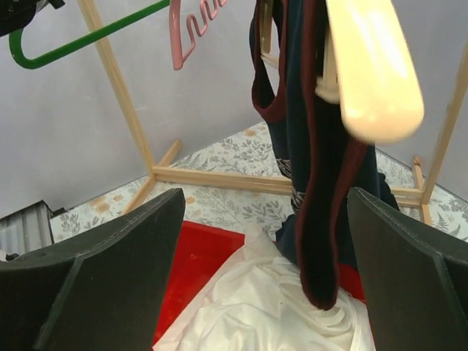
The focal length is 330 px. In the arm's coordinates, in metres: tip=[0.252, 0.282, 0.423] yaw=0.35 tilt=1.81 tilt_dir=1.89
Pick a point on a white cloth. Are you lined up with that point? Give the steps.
White cloth: pixel (253, 307)
Going straight down, the gripper lands: below the picture
Gap right in the picture ≈ -0.042 m
Gap up in the picture ≈ 0.105 m
Picture right, in the arm's axes = (cos(yaw), sin(yaw)) = (cos(0.35), sin(0.35)) = (0.939, 0.343)
Picture up, in the arm's axes = (-sin(yaw), cos(yaw)) = (-0.343, 0.939)
Move = gap right * picture right + gap up * picture up = -0.042 * (0.939, 0.343) + 0.105 * (-0.343, 0.939) = (-0.075, 0.084) m
New position = tip + move = (0.252, 0.282) + (-0.075, 0.084) = (0.177, 0.366) m
Length of the move = sqrt((-0.075)^2 + 0.084^2) = 0.113 m
Lined up (within 0.02 m)? 0.113 >= 0.02, so no
